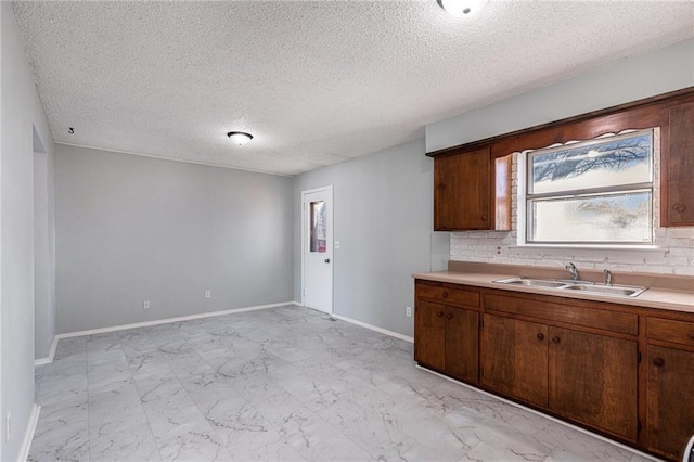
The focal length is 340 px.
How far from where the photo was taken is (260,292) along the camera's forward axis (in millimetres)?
6031

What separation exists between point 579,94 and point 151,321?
221 inches

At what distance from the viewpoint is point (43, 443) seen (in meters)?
2.14

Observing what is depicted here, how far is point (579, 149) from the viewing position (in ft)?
9.39

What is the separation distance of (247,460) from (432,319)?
6.20 feet

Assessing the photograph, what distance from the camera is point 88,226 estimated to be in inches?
176

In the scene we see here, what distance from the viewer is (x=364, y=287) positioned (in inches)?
192

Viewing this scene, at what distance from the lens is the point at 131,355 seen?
3695mm

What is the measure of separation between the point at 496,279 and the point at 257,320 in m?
3.60

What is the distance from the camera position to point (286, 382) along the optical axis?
3.02m

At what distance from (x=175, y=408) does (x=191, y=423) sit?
30cm

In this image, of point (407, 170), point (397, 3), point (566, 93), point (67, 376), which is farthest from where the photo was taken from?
point (407, 170)

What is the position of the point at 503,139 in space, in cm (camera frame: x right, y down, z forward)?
(135, -79, 294)

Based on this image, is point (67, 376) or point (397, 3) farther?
point (67, 376)

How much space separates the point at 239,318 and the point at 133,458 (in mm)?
3357

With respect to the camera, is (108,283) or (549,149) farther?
(108,283)

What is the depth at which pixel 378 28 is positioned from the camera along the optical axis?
1.96m

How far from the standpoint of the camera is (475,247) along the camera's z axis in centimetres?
347

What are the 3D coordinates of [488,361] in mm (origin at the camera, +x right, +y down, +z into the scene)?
(1131, 1044, 2730)

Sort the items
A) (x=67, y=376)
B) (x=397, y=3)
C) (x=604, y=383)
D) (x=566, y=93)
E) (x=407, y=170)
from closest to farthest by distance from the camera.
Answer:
(x=397, y=3)
(x=604, y=383)
(x=566, y=93)
(x=67, y=376)
(x=407, y=170)

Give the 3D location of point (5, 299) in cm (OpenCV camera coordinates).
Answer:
(-168, 34, 168)

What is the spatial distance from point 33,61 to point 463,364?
12.8ft

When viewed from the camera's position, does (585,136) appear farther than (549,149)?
No
